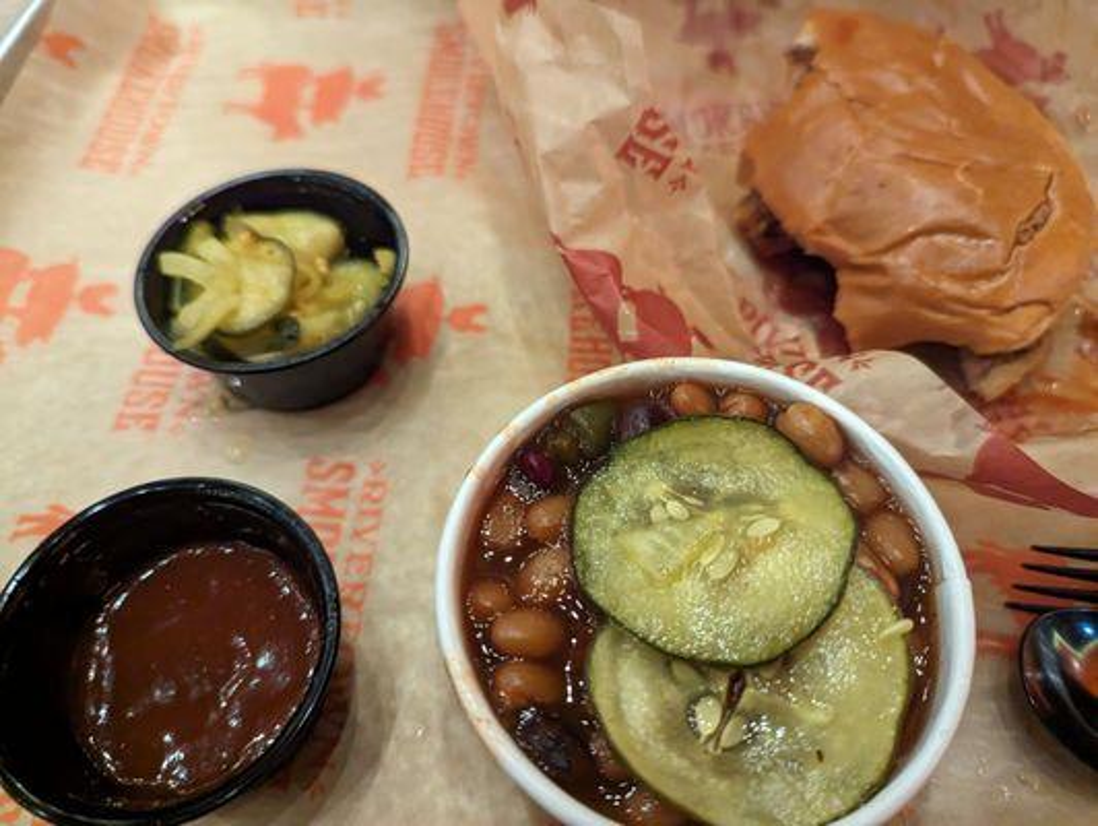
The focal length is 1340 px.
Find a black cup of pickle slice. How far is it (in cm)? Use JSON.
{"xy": [277, 286], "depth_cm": 30.5}
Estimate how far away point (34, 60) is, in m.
0.361
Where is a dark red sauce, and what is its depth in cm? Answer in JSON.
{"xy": [192, 668], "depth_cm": 25.3}
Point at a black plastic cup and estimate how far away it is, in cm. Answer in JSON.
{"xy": [312, 364], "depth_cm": 29.3}
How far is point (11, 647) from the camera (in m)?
0.250
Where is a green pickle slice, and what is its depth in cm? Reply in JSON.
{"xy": [713, 539], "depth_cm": 22.9}
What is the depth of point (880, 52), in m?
0.328
